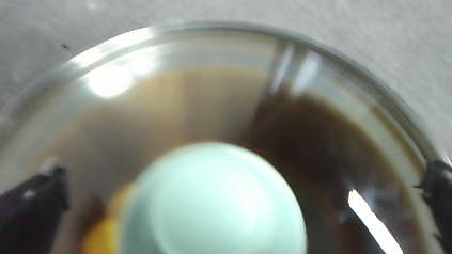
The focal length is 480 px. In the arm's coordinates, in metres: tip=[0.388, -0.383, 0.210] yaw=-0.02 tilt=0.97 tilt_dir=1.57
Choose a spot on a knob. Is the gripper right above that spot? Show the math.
Knob: pixel (215, 234)
Going straight down, the gripper lands at: (251, 178)
Error right in the picture ≈ -0.008 m
Error up in the picture ≈ -0.017 m
Picture right, in the arm's axes = (cos(yaw), sin(yaw)) = (cos(-0.02), sin(-0.02)) = (1.000, -0.020)
Picture up, in the arm's axes = (-sin(yaw), cos(yaw)) = (0.020, 1.000)
Move = error right × picture right + error up × picture up = -0.008 × (1.000, -0.020) + (-0.017) × (0.020, 1.000) = (-0.008, -0.017) m
New position = tip + move = (0.388, -0.383) + (-0.008, -0.017) = (0.380, -0.400) m
Distance to move = √((-0.008)² + (-0.017)²) = 0.019 m
Lined up (within 0.02 m)? 0.019 < 0.02, so yes
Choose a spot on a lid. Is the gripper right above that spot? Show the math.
Lid: pixel (325, 127)
Going straight down, the gripper lands at: (251, 178)
Error right in the picture ≈ 0.024 m
Error up in the picture ≈ 0.029 m
Picture right, in the arm's axes = (cos(yaw), sin(yaw)) = (cos(-0.02), sin(-0.02)) = (1.000, -0.020)
Picture up, in the arm's axes = (-sin(yaw), cos(yaw)) = (0.020, 1.000)
Move = error right × picture right + error up × picture up = 0.024 × (1.000, -0.020) + 0.029 × (0.020, 1.000) = (0.025, 0.029) m
New position = tip + move = (0.388, -0.383) + (0.025, 0.029) = (0.413, -0.354) m
Distance to move = √(0.025² + 0.029²) = 0.038 m
Lined up (within 0.02 m)? 0.038 ≥ 0.02, so no
